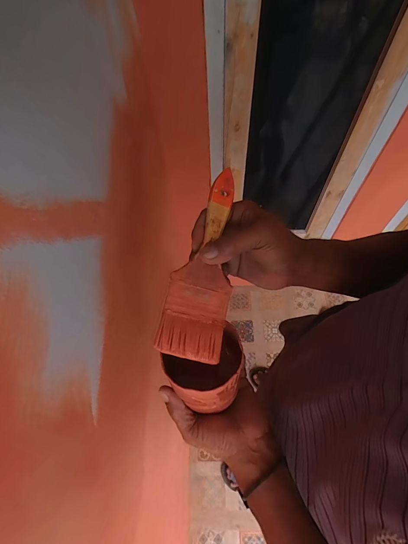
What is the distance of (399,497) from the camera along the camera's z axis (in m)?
0.189

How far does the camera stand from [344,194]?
98.3 centimetres

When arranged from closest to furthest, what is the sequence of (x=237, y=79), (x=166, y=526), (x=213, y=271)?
(x=213, y=271) < (x=237, y=79) < (x=166, y=526)

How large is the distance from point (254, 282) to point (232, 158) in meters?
0.618

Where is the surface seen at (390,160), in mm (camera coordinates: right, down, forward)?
(545, -326, 865)

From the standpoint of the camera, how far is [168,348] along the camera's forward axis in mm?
278

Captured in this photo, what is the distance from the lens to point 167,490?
45.33 inches

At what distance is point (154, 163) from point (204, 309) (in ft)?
2.142

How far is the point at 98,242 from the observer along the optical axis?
361 mm

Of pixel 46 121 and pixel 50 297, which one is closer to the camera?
pixel 50 297

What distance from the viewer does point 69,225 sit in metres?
0.289

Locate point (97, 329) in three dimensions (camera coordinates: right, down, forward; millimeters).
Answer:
(-128, 69, 354)

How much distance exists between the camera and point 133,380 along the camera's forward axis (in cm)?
50.1

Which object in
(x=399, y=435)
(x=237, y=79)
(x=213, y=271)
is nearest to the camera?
(x=399, y=435)

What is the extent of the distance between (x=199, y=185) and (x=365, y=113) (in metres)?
0.462

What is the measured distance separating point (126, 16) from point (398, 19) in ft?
1.619

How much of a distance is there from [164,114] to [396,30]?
0.503 metres

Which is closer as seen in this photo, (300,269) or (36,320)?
(36,320)

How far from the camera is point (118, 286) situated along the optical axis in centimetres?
44.3

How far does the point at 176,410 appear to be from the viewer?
0.342 metres

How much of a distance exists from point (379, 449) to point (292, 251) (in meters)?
0.185

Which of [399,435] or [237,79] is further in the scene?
[237,79]

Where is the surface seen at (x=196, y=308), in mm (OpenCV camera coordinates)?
(-7, 36, 292)
